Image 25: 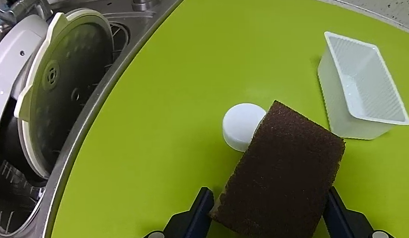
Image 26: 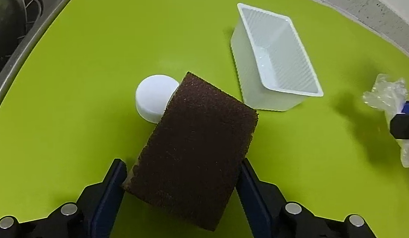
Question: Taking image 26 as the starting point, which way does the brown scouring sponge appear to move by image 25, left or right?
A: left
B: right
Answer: B: right

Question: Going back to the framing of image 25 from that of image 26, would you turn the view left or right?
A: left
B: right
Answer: A: left

